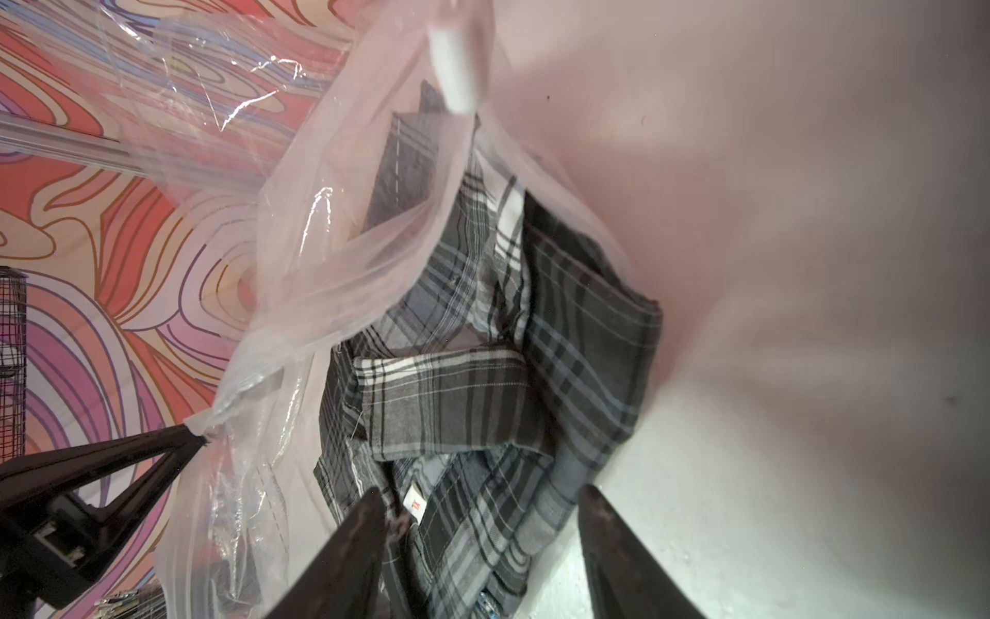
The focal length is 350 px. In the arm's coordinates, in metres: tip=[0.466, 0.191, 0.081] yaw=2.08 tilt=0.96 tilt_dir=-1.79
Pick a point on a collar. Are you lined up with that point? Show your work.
Collar: pixel (449, 405)
Going straight down, the gripper lands at: (575, 471)
Gap right in the image ≈ -0.060 m
Gap up in the image ≈ 0.016 m
Image right, in the arm's axes = (cos(yaw), sin(yaw)) = (cos(2.08), sin(2.08)) = (-0.487, 0.873)
Image up, in the arm's axes = (-sin(yaw), cos(yaw)) = (-0.873, -0.487)
Move = gap right × image right + gap up × image up = -0.060 × (-0.487, 0.873) + 0.016 × (-0.873, -0.487) = (0.015, -0.060) m
Target = tip + move = (0.466, 0.191) + (0.015, -0.060) = (0.481, 0.131) m
Distance to move = √(0.015² + (-0.060)²) = 0.062 m
Lined up (within 0.02 m)? 0.062 ≥ 0.02, so no
